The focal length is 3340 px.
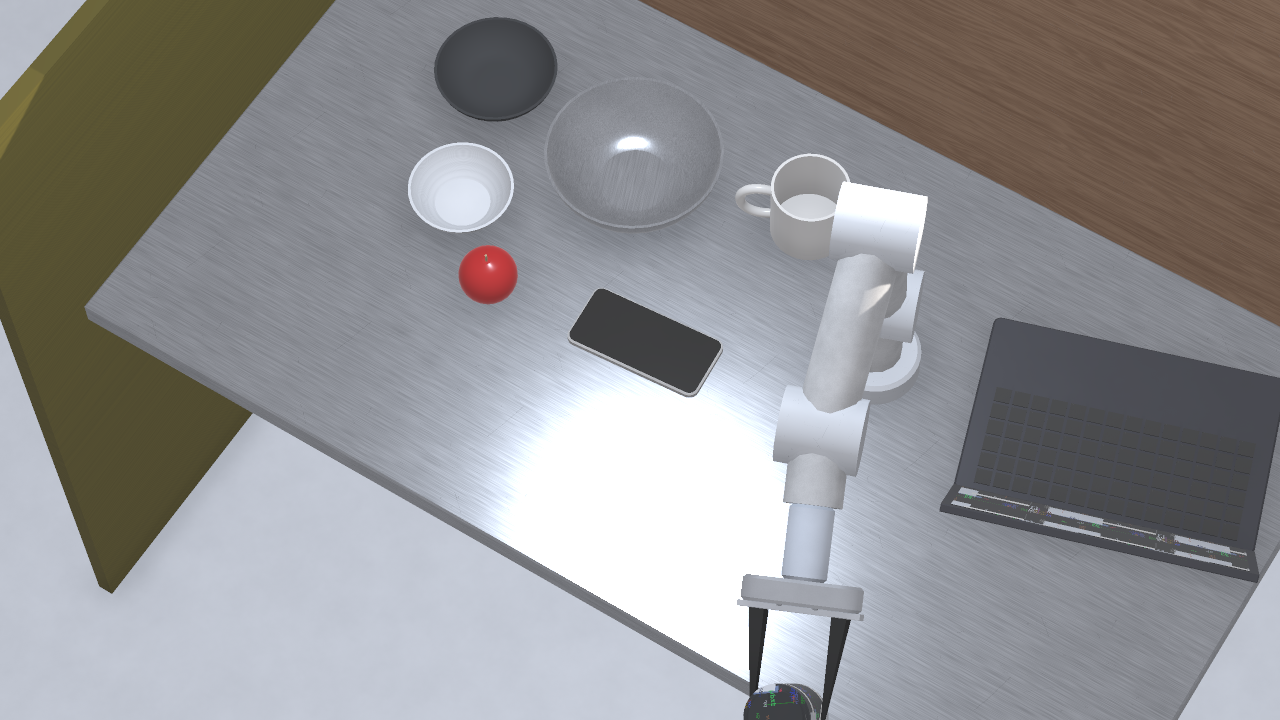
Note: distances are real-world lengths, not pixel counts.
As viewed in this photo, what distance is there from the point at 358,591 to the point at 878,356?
1.071 m

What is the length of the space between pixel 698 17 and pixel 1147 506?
1.189m

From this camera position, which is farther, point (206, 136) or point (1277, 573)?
point (1277, 573)

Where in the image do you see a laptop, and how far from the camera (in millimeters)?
(1119,448), 3330 millimeters

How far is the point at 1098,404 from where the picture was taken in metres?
3.355

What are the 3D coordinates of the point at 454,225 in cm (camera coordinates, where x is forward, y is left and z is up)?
(348.1, 19.3, 14.0)

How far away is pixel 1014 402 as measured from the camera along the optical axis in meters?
3.357

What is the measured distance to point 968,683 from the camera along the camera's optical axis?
10.571ft

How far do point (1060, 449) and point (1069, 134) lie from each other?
0.740 m

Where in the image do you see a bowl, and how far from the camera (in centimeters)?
[460, 187], 350.4 centimeters

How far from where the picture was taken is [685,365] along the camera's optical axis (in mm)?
3390

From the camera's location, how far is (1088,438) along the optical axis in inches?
131.34

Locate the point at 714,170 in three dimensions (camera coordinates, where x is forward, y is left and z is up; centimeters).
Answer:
(346.5, -7.7, 19.6)

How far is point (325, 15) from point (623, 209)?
41.1cm

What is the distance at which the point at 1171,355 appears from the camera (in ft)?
11.093

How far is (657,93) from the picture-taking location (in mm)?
3510

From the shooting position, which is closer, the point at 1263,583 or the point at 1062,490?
the point at 1062,490

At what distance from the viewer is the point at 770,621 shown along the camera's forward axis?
10.689 ft

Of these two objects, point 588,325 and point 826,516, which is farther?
point 588,325
